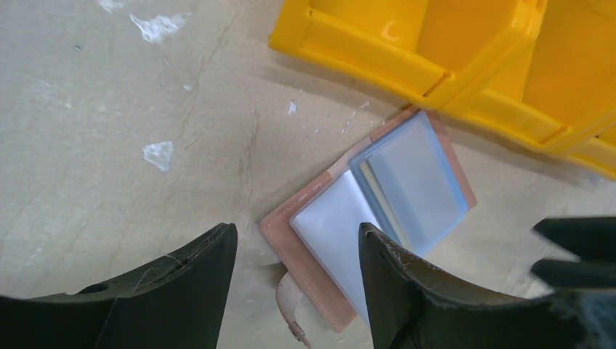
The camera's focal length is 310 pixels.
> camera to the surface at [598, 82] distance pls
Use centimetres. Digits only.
22.2
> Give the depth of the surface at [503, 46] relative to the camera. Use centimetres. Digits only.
16.9
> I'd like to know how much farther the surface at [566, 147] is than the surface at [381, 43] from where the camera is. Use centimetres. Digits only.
7.6
